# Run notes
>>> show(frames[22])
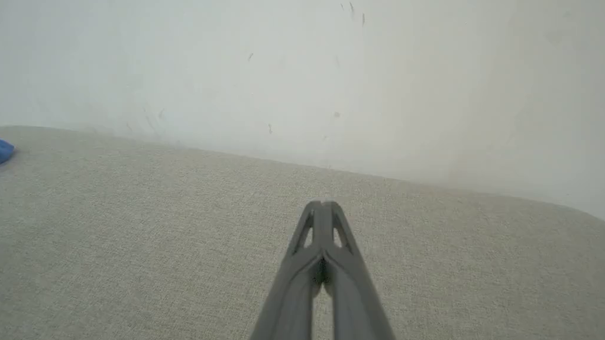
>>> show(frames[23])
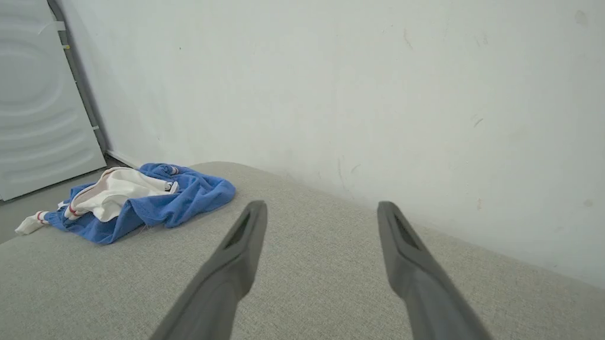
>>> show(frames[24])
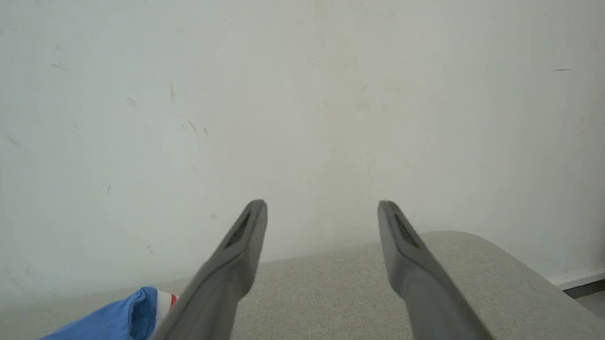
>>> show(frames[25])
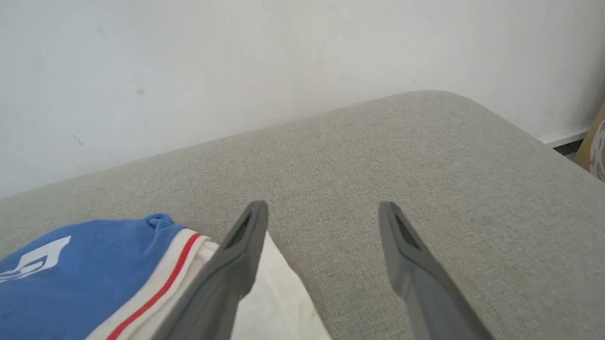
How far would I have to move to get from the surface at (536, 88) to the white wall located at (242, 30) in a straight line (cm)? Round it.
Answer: 59 cm
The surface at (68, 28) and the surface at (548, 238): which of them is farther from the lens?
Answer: The surface at (68, 28)
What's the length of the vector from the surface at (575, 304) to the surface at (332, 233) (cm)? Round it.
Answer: 15 cm
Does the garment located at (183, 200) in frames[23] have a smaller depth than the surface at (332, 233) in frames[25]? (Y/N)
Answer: N
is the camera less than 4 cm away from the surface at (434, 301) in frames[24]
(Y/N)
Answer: N
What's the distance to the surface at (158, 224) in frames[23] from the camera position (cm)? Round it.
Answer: 40 cm
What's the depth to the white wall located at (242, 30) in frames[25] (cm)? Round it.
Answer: 41 cm
